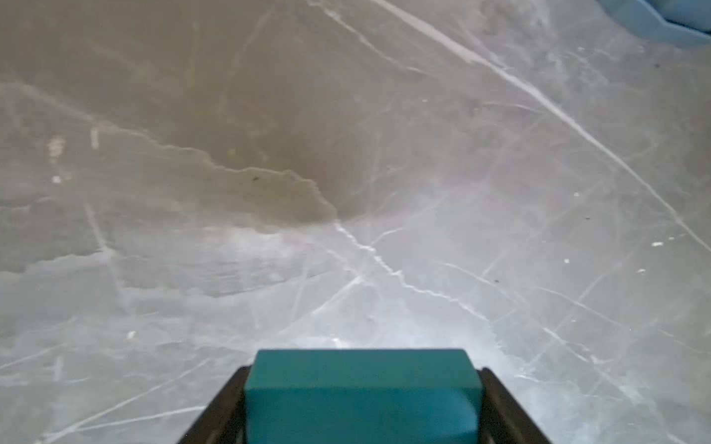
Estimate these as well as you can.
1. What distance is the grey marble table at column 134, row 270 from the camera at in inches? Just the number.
6
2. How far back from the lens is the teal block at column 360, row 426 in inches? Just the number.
3
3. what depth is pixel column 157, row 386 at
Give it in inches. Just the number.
7
